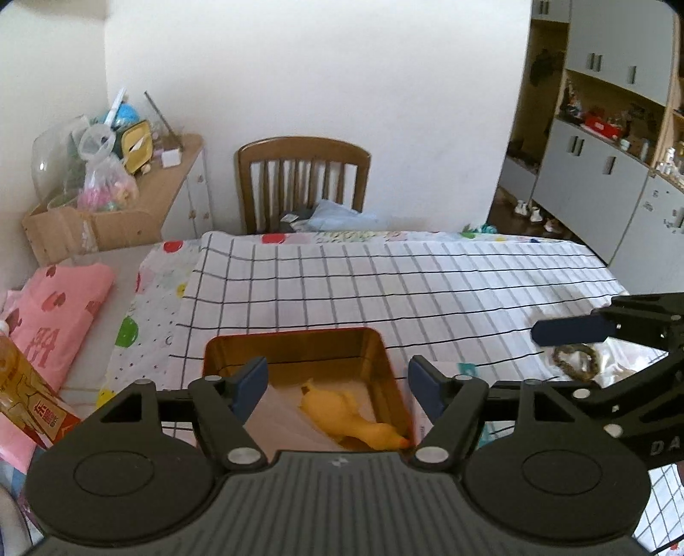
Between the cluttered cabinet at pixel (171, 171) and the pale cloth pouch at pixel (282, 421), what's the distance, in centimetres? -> 75.9
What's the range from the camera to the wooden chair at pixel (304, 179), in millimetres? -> 1107
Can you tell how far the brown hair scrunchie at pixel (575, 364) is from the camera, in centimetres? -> 35.7
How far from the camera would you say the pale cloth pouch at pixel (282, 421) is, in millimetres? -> 272
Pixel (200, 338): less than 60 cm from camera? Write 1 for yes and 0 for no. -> 1
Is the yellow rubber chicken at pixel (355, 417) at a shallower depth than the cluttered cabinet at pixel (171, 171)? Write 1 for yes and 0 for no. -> 1
